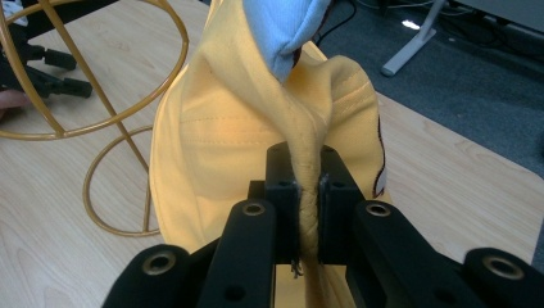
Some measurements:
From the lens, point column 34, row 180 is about 34.5cm away.
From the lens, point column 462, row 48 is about 154.1cm away.
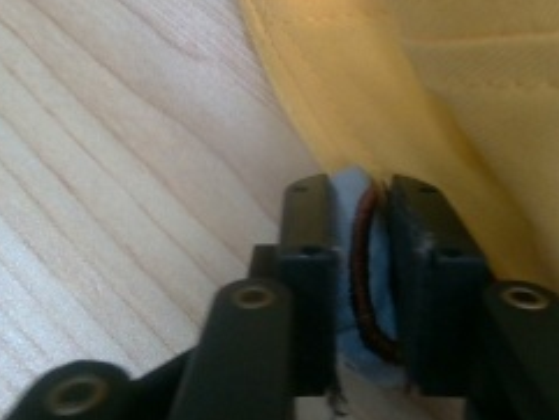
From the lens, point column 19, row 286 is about 11.1cm away.
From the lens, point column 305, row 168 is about 11.4cm away.
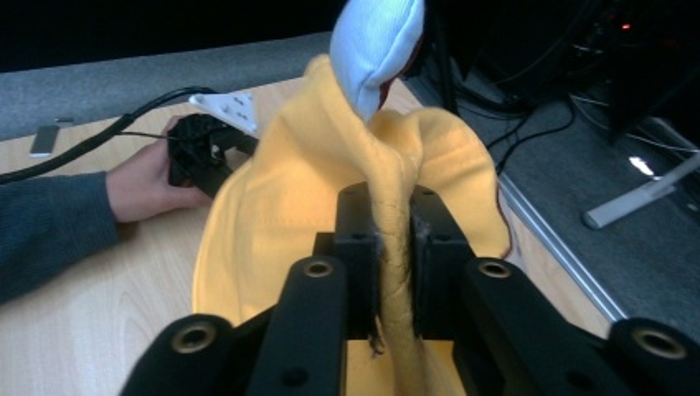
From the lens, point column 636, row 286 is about 120.9cm away.
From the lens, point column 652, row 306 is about 117.6cm away.
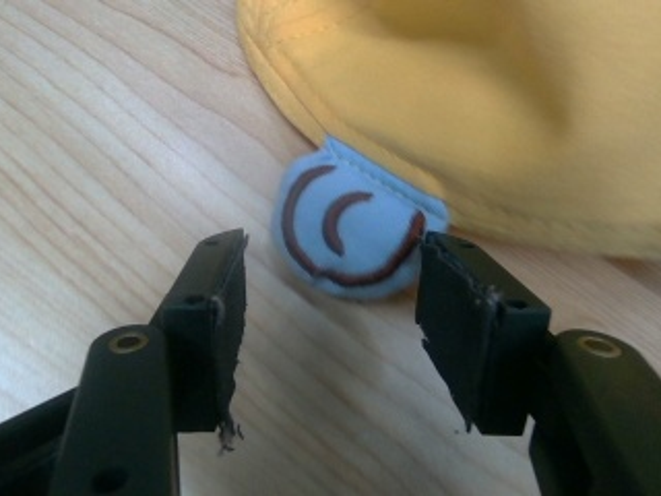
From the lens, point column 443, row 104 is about 11.7cm away.
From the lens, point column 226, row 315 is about 7.6cm away.
